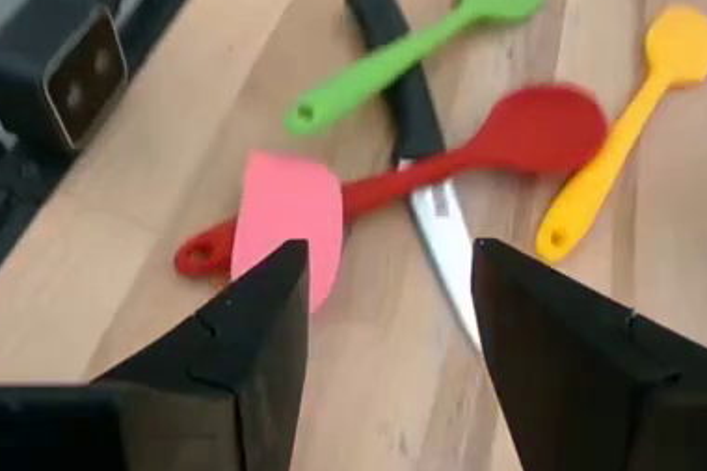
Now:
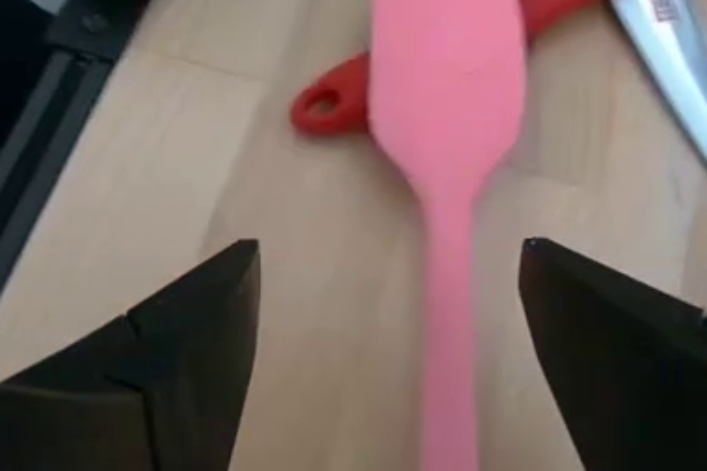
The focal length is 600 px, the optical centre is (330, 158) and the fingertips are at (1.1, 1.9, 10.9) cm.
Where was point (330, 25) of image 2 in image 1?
[210, 194]
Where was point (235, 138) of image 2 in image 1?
[130, 272]
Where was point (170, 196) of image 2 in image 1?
[74, 312]
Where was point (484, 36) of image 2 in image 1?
[317, 218]
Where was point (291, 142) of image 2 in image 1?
[173, 279]
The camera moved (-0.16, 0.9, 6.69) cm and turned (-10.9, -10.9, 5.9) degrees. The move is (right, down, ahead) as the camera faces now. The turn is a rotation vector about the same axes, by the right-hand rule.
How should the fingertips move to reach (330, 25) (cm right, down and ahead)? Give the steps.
In image 1: (210, 194)
Lens distortion: small
With the camera's turn undone = (210, 194) rotated by (10.9, 10.9, -5.9) degrees = (324, 86)
Shift in y = 86 - 25 = 61 px
Pixels from centre = 86 - 158 = -72 px
Depth = (focal length · move down - pixels from centre · move ahead) / shift = (600 · 0.9 - (-72) · 6.69) / 61 = (540 - (-481.68)) / 61 = 1021.68 / 61 = 16.7 cm
Right of the camera = (x - centre x) · depth / focal length = (330 - 330) · 16.7 / 600 = 0.0 cm
Down from the camera = (y - centre y) · depth / focal length = (25 - 158) · 16.7 / 600 = -3.7 cm
Offset = (right, down, depth) - fingertips = (0.0, -3.7, 16.7) - (1.1, 1.9, 10.9) = (-1.1, -5.6, 5.8) cm
Would closing now pinch that exact spot? no
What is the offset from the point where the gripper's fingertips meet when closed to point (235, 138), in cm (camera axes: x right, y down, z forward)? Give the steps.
In image 1: (130, 272)
Lens distortion: small
With the camera's turn undone = (130, 272) rotated by (10.9, 10.9, -5.9) degrees = (259, 167)
Shift in y = 167 - 138 = 29 px
Pixels from centre = 167 - 158 = 9 px
Depth = (focal length · move down - pixels from centre · move ahead) / shift = (600 · 0.9 - 9 · 6.69) / 29 = (540 - 60.21) / 29 = 479.79 / 29 = 16.5 cm
Right of the camera = (x - centre x) · depth / focal length = (235 - 330) · 16.5 / 600 = -2.6 cm
Down from the camera = (y - centre y) · depth / focal length = (138 - 158) · 16.5 / 600 = -0.6 cm
Offset = (right, down, depth) - fingertips = (-2.6, -0.6, 16.5) - (1.1, 1.9, 10.9) = (-3.7, -2.5, 5.6) cm
Would closing now pinch that exact spot? no
